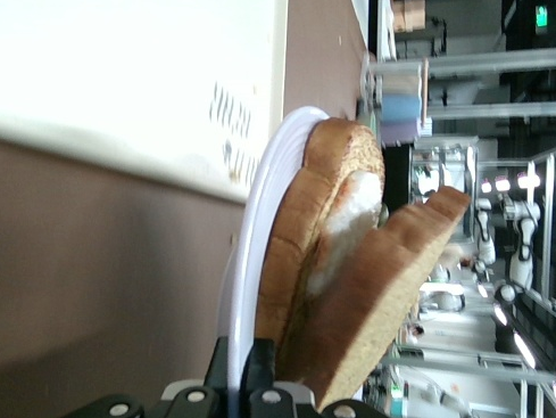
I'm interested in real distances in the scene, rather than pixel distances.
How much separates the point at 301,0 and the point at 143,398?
1.696 feet

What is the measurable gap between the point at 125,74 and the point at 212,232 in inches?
5.62

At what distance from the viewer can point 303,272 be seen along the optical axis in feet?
0.607

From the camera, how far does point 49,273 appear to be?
7.22 inches

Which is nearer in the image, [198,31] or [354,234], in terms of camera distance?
[354,234]

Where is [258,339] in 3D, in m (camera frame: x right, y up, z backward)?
(-0.007, -0.047, -0.157)

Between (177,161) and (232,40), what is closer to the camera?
(177,161)

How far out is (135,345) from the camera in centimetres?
24.2

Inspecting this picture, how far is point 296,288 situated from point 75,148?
0.376 ft

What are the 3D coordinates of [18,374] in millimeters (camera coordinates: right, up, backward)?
(-102, -65, -169)

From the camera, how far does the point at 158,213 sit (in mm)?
264

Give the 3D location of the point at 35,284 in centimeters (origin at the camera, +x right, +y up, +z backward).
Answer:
(-9.9, -3.1, -17.7)

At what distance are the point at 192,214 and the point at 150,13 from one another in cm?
12.9

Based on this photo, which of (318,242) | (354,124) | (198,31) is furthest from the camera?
(198,31)

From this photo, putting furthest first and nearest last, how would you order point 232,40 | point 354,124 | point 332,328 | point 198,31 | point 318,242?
point 232,40 → point 198,31 → point 354,124 → point 318,242 → point 332,328

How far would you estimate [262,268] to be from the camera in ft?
0.612

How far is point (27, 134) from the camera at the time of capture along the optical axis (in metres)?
0.169

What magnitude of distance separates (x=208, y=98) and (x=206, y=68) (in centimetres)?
2.1

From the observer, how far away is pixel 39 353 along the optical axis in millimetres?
179

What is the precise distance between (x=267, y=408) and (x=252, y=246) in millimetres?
56

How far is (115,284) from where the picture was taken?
0.225 m

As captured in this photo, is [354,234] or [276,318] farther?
[354,234]

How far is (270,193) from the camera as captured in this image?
0.173 metres
